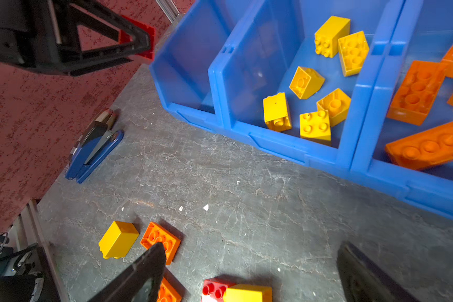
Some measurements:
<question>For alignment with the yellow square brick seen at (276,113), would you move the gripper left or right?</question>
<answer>right</answer>
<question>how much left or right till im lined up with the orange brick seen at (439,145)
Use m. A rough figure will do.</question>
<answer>right 0.18 m</answer>
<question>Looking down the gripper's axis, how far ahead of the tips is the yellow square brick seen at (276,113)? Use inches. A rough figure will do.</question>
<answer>7 in</answer>
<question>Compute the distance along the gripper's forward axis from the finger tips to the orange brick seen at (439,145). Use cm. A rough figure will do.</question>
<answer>9 cm</answer>
